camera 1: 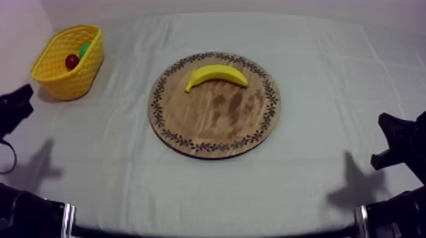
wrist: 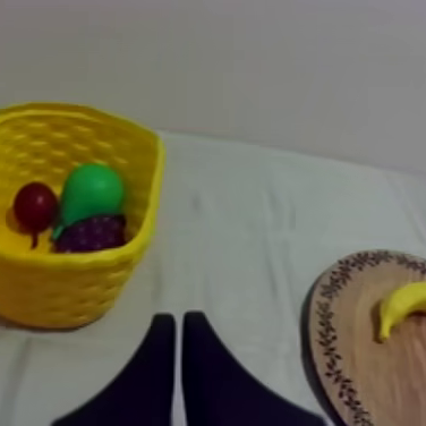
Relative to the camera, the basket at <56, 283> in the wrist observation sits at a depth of 30.7cm.
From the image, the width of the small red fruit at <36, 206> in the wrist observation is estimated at 4.8cm.
